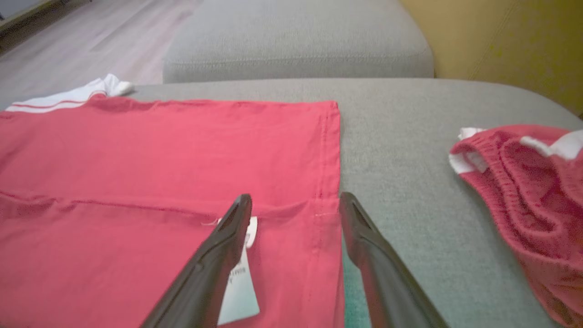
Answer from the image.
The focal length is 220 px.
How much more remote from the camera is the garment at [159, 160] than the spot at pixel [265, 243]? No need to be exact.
2 inches.
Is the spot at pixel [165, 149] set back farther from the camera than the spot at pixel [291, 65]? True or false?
False.
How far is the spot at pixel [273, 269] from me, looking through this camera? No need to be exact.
5 inches.
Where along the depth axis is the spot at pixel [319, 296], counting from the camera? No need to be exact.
5 inches.
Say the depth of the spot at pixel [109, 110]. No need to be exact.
10 inches.
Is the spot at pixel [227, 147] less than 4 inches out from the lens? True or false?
False.
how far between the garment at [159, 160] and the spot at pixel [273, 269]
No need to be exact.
6 inches.
